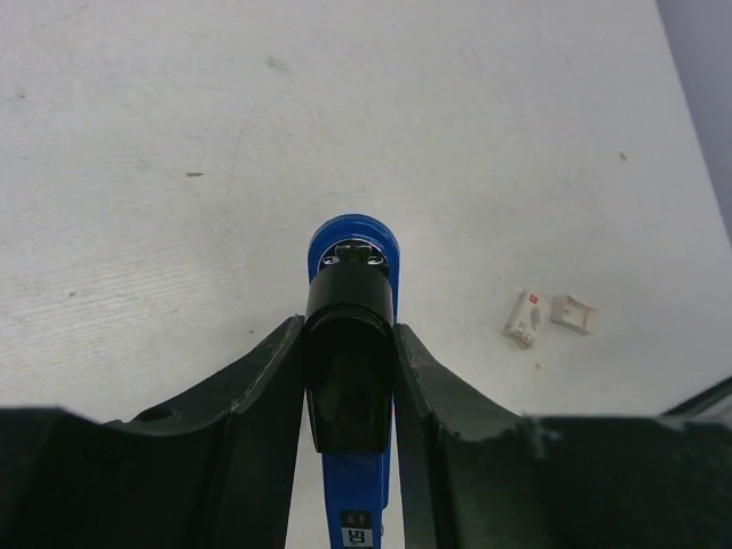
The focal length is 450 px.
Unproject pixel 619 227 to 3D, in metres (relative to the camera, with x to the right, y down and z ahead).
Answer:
(0.316, -0.065, 0.551)

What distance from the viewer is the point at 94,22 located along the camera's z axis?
1.114 feet

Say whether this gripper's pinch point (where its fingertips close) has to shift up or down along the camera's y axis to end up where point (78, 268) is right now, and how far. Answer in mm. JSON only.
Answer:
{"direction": "up", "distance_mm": 25}

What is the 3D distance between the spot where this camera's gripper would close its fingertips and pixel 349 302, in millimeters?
25

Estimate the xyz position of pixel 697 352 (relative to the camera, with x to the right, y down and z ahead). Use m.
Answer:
(0.431, 0.095, 0.574)

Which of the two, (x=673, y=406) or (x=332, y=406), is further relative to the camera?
(x=673, y=406)

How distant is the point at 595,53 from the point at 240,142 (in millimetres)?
500

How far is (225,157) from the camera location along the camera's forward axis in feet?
1.198

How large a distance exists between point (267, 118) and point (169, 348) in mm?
206

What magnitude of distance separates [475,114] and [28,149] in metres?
0.404

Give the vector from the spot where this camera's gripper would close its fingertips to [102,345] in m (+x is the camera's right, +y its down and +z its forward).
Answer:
(-0.176, 0.029, 0.159)

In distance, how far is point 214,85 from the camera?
370 millimetres

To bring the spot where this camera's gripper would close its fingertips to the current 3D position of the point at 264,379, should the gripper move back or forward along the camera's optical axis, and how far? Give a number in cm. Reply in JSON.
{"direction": "back", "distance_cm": 5.6}

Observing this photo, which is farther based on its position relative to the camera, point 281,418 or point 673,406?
point 673,406

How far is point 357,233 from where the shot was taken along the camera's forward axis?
161 mm

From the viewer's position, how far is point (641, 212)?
57.4 cm

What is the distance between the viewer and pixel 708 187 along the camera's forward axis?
649mm

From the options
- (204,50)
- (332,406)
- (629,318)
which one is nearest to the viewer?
(332,406)

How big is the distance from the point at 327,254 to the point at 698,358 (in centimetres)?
61.7

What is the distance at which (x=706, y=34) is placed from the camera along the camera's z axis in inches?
25.61

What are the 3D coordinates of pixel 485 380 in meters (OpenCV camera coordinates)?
(0.118, 0.097, 0.433)

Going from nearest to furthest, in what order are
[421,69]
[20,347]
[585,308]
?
[20,347] < [421,69] < [585,308]

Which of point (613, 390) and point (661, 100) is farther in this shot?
point (661, 100)

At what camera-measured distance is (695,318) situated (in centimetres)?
58.5

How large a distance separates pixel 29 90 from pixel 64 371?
0.653 feet

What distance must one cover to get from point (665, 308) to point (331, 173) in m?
0.460

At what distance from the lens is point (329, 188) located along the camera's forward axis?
1.307 feet
